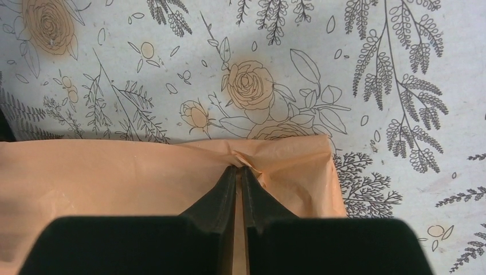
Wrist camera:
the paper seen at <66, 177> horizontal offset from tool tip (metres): left: 0.14
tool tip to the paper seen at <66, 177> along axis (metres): 0.02
